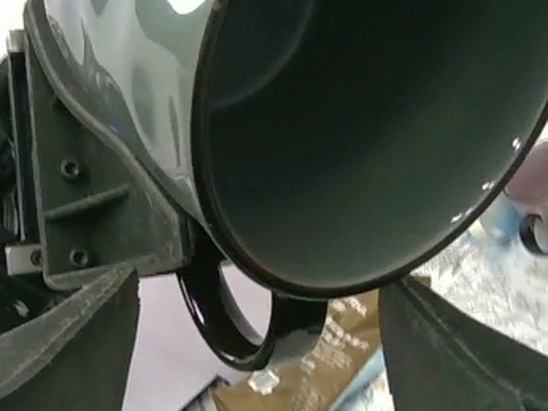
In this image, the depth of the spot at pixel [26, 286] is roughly 309 mm.
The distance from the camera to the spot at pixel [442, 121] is 139 mm.
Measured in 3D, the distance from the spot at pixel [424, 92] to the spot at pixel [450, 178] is 23 mm.
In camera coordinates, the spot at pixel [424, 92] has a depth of 143 mm.
